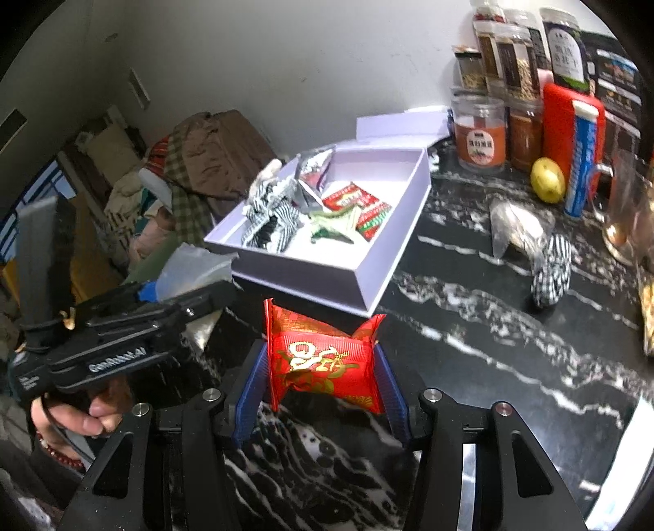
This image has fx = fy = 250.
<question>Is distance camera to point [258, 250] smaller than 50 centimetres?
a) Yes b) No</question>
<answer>a</answer>
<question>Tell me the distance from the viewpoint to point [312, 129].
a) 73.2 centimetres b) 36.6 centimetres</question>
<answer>a</answer>
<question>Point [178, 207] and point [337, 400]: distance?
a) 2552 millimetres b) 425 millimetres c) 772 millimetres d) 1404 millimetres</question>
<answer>c</answer>
